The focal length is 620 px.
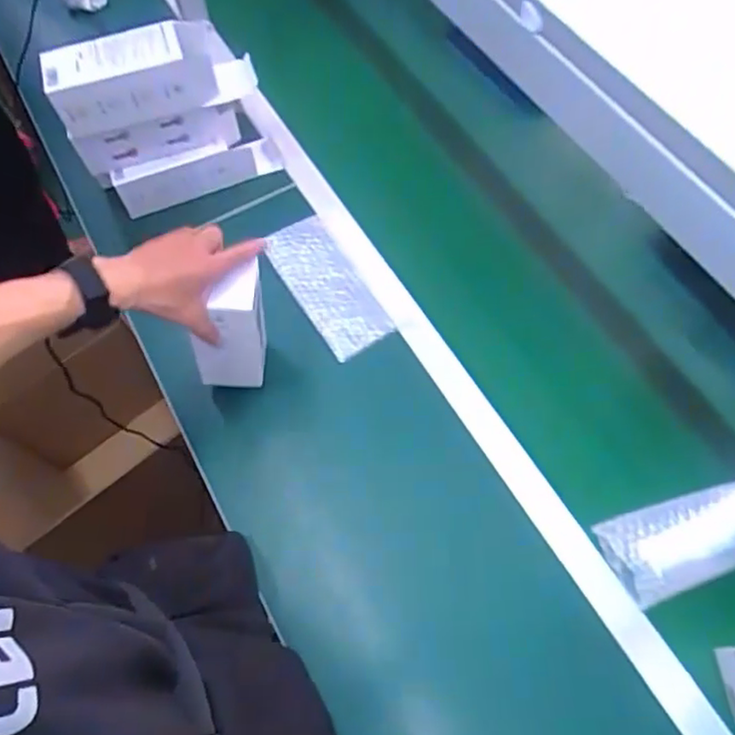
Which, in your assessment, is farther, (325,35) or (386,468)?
(325,35)

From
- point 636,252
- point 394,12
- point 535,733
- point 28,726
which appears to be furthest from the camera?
point 394,12

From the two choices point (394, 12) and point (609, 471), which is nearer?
point (609, 471)

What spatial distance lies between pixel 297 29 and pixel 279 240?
27.66 inches

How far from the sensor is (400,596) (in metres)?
0.73

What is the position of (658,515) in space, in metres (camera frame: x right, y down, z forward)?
(0.306, 0.156, 0.647)

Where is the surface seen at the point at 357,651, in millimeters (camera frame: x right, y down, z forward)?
(-11, 332, 720)

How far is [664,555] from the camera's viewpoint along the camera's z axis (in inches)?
24.96

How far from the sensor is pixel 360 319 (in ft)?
2.60

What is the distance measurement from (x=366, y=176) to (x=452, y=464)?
3.679 ft

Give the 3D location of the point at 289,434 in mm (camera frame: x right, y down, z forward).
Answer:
(-94, 81, 742)

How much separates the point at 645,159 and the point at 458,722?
24.78 inches

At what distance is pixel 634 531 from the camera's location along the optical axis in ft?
2.09

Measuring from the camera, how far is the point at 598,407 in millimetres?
702

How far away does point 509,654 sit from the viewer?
28.11 inches

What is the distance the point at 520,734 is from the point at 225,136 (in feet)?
2.73

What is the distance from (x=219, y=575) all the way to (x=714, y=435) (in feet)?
1.76

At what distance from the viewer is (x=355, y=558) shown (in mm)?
731

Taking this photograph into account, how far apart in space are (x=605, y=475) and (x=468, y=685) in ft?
0.95

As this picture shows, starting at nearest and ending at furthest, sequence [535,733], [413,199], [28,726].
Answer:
1. [28,726]
2. [535,733]
3. [413,199]

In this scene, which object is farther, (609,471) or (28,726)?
(609,471)

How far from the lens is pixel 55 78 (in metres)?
0.72

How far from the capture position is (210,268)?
0.60 meters
